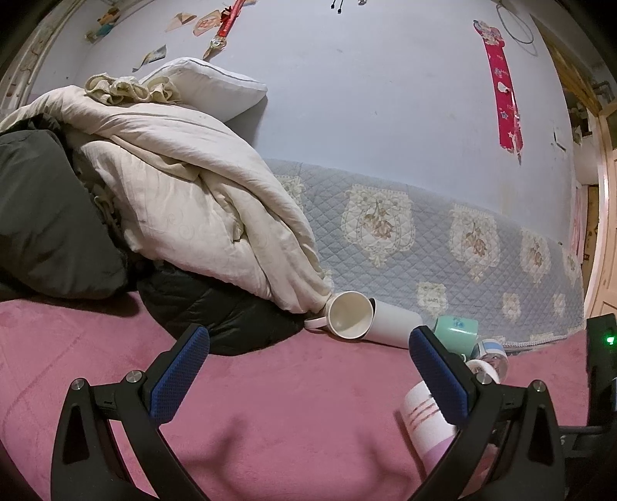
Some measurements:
Operator: How far is point [265, 436] from me, looking through this camera? Roughly is fine. Don't use digits.
Robot: sixteen centimetres
Operator: distance point [282, 91] and point [371, 153]
Roughly is fine. Don't use digits.
Robot: thirty-six centimetres
Operator: At what distance from the camera does point [319, 249] appear? Roughly is fine. Don't use digits.
Robot: fifty-seven centimetres
